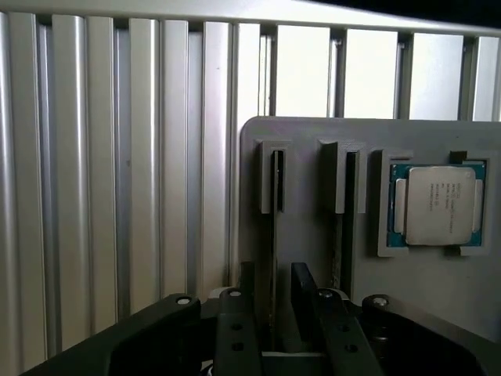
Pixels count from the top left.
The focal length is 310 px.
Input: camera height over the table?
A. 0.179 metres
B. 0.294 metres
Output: A
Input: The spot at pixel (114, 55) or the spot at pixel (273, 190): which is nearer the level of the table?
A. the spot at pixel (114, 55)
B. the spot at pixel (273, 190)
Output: A
